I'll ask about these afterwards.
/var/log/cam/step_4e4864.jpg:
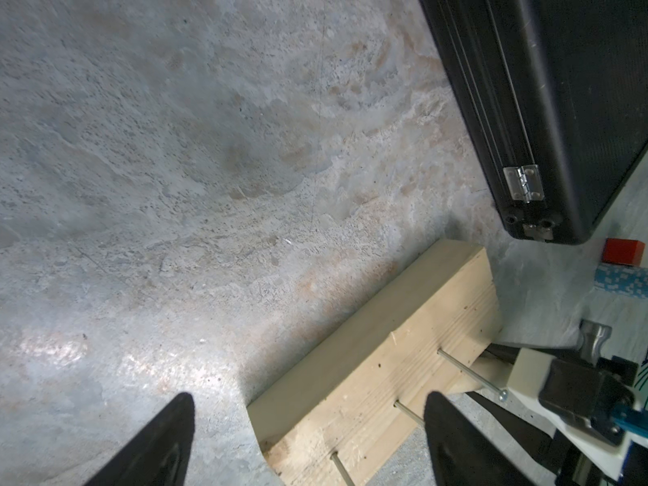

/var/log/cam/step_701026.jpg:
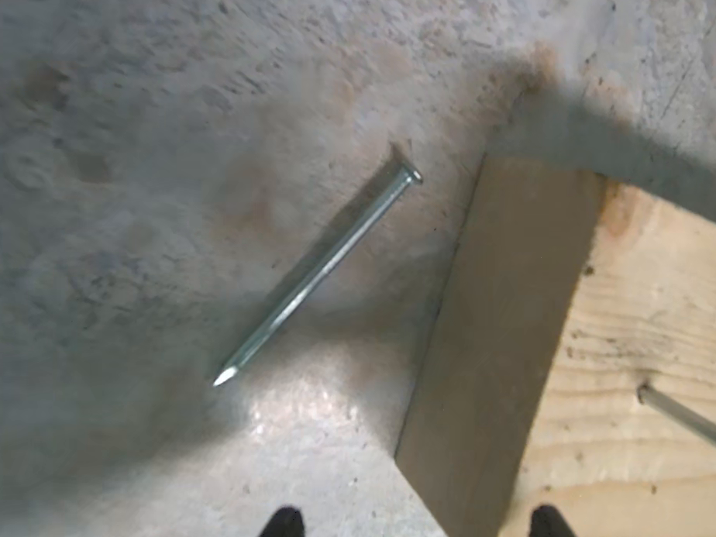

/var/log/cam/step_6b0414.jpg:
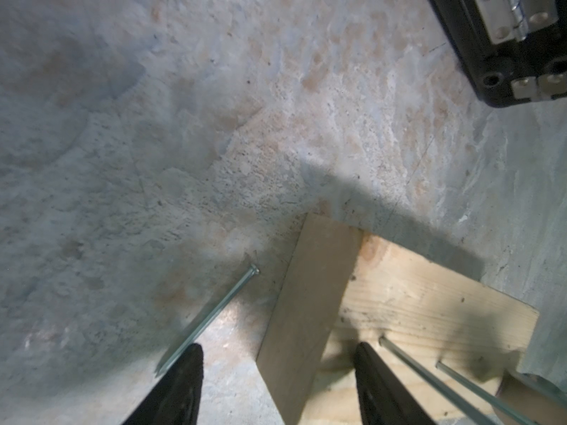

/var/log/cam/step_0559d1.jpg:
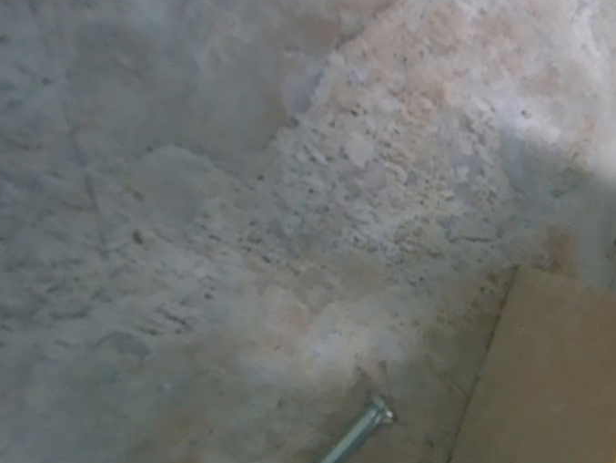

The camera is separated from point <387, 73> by 0.10 m.
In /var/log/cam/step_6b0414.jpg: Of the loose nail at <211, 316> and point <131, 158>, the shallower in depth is point <131, 158>.
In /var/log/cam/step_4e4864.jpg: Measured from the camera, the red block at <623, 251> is 0.40 m away.
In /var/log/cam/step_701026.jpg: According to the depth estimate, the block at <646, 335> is 0.11 m from the camera.
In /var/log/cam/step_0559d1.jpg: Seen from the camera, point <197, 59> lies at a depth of 0.10 m.
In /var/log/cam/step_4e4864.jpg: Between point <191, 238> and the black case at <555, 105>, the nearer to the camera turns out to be point <191, 238>.
